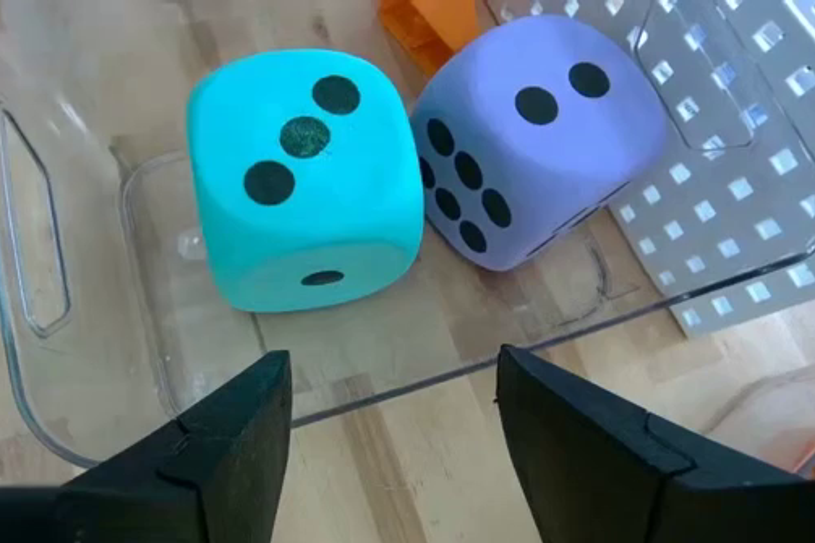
By how much, and which way, is the purple die at (540, 120) off to the side of the gripper? Reply in plain English.

0.058 metres to the right or so.

how far from the teal die at (302, 145) are the gripper tips right now
Reply in plain English.

0.106 metres from the fingertips.

would 0.2 metres of forward travel leave the gripper short of the purple die at (540, 120)
(yes/no)

No.

